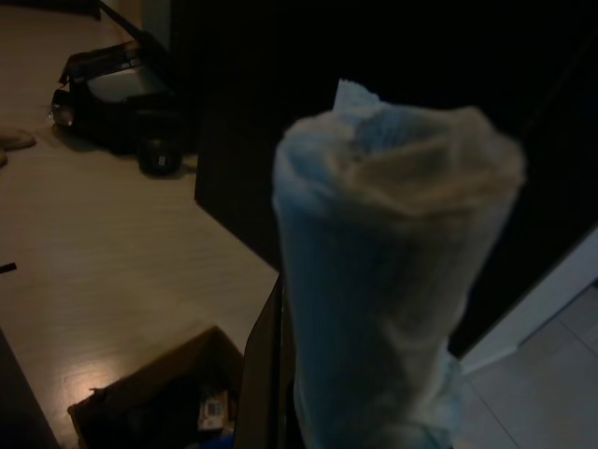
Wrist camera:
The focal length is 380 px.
Query: How far into the scene is the spot at pixel column 362, row 220, counting from the camera?
A: 17 cm
B: 9 cm
C: 5 cm
D: 31 cm
Result: C: 5 cm
Query: depth of the spot at pixel column 522, row 343
A: 51 cm
B: 97 cm
C: 27 cm
D: 183 cm
Result: B: 97 cm
Query: How far are the spot at pixel column 505, row 357 and the spot at pixel column 232, row 390 from each other?
A: 150 cm
B: 72 cm
Result: B: 72 cm
Query: Determine whether the spot at pixel column 505, row 357 is positioned farther from the camera than the spot at pixel column 383, row 183.
A: Yes
B: No
Result: A: Yes
Query: Estimate how far from the lens the spot at pixel column 126, row 419 is.
A: 363 cm
B: 206 cm
C: 67 cm
D: 118 cm
Result: C: 67 cm
Query: what is distance of the spot at pixel column 120, row 340 to the camera
A: 83 cm
B: 398 cm
C: 182 cm
Result: A: 83 cm
